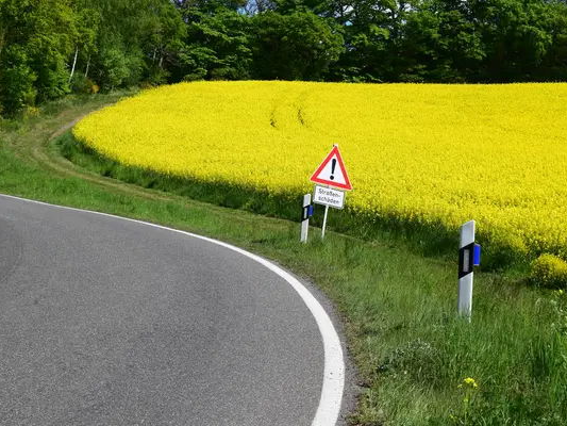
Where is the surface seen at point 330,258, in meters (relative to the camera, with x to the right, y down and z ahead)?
(0.79, 0.76, 10.46)

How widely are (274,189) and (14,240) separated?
10.5 meters

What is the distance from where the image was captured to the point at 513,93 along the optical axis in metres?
43.7

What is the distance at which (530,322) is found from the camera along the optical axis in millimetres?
6338

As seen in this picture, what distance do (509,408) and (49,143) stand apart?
116 ft

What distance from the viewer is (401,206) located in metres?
16.0

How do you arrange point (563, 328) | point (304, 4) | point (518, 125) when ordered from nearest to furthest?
point (563, 328) → point (518, 125) → point (304, 4)

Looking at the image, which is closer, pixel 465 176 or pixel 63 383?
pixel 63 383

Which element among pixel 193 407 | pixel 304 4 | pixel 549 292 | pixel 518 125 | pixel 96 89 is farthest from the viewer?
pixel 304 4

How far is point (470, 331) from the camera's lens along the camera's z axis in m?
5.17

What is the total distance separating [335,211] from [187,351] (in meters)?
12.8

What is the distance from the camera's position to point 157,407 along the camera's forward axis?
3880mm

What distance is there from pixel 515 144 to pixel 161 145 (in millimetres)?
16972

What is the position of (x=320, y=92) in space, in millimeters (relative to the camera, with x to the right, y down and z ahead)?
(2946, -9552, 49159)

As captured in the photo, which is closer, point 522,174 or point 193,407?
point 193,407

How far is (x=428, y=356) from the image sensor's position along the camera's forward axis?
15.2 feet

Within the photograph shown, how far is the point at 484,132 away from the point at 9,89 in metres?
33.3

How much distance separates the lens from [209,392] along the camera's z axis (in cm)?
414

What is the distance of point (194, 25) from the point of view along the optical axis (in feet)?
225

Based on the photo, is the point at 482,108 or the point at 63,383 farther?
the point at 482,108

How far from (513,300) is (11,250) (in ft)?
23.6

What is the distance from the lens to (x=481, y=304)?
755cm

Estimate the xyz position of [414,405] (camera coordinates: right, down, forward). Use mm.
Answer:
(812, 1191, 3854)
